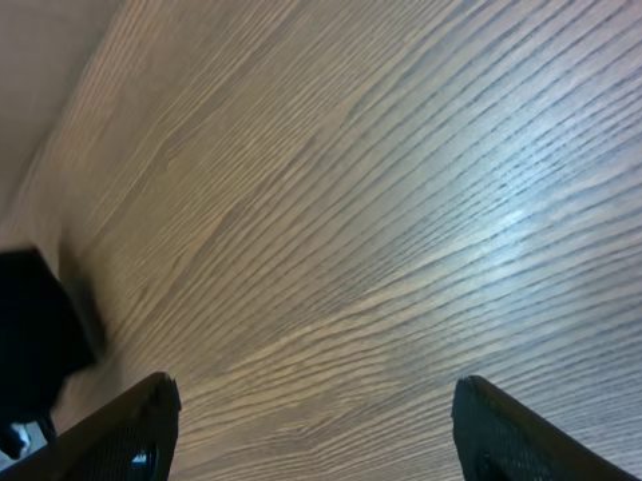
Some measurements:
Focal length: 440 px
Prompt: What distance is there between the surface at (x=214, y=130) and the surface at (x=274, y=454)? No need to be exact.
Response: 0.29 metres

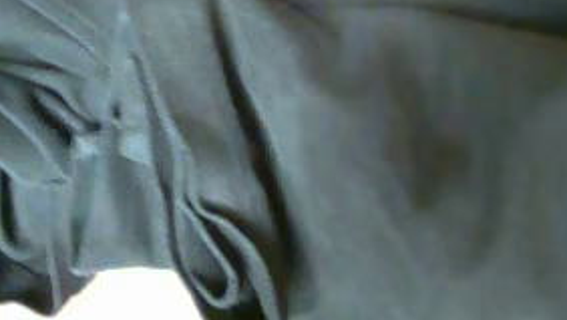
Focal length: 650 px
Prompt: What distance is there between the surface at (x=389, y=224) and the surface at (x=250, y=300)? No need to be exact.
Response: 0.05 metres

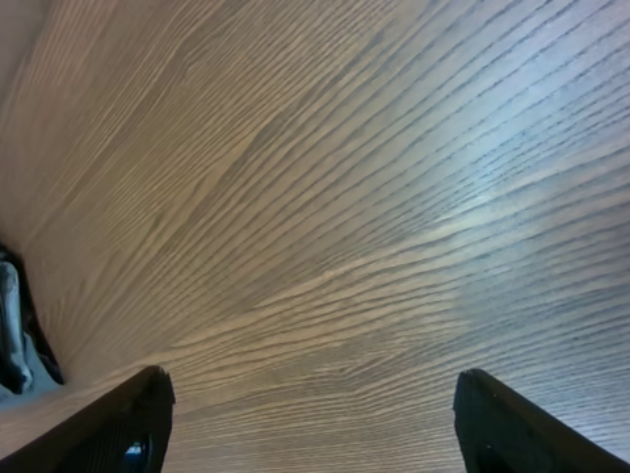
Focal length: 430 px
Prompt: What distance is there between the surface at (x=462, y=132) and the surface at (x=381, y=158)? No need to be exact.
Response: 0.05 metres

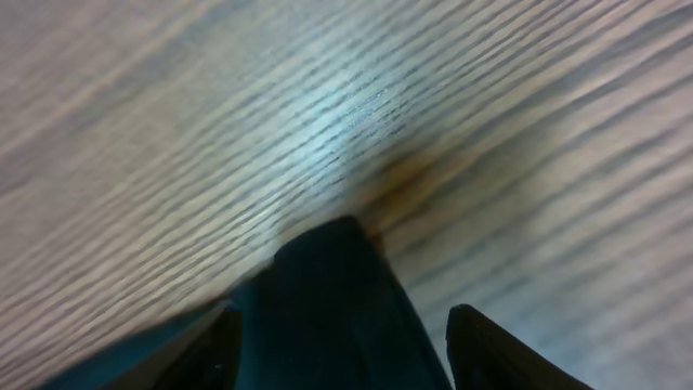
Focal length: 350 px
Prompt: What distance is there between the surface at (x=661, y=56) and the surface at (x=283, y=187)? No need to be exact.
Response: 0.13 metres

